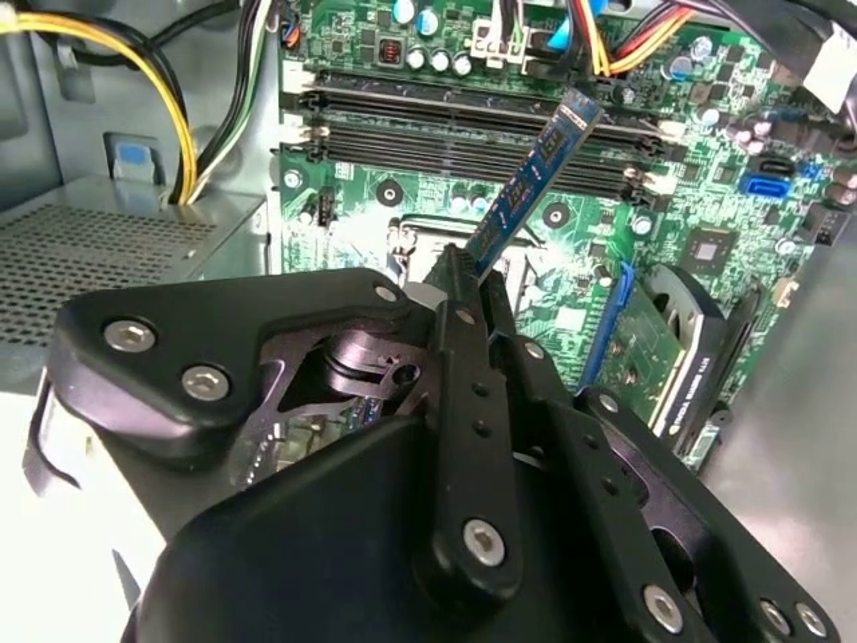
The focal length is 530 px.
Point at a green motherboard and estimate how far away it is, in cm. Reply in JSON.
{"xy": [391, 174], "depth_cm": 23.3}
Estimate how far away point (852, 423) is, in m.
0.21
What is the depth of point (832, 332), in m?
0.23
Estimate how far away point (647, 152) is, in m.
0.21
